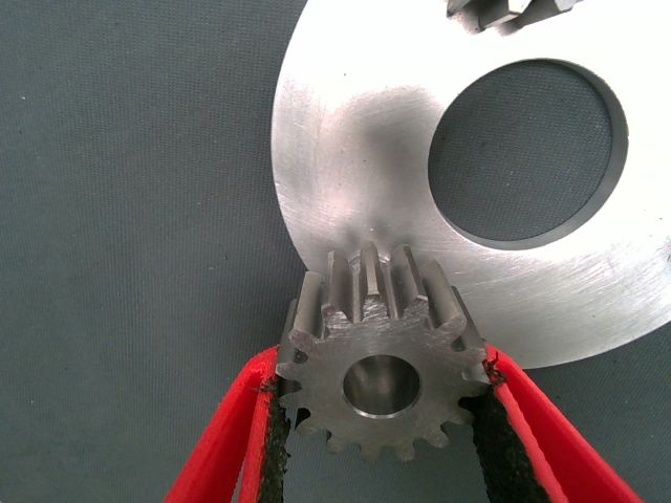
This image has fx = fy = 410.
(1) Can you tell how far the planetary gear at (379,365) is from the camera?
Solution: It's roughly 8.5 centimeters from the lens.
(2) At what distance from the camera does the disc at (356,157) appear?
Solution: Somewhere near 10.8 centimeters.
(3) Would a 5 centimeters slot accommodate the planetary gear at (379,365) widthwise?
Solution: Yes
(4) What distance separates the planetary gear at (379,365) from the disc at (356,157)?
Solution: Straight line: 5.4 centimeters.
